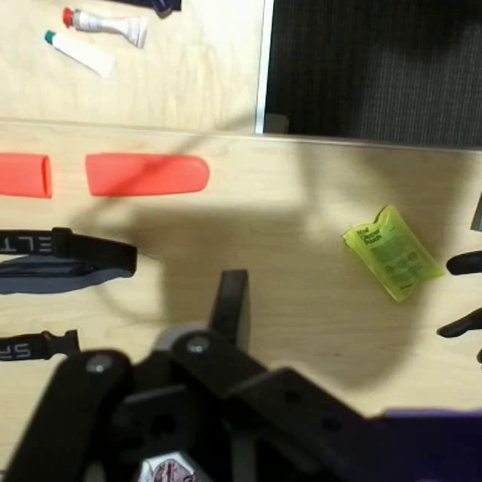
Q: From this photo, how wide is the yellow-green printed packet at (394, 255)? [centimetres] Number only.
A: 5.8
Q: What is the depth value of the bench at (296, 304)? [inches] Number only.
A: 23.7
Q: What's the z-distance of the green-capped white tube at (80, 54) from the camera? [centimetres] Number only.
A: 57.5
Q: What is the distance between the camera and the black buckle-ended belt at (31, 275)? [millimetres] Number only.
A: 563
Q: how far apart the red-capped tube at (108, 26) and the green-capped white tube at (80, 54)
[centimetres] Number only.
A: 4.5
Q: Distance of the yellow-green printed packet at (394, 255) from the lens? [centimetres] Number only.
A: 56.3
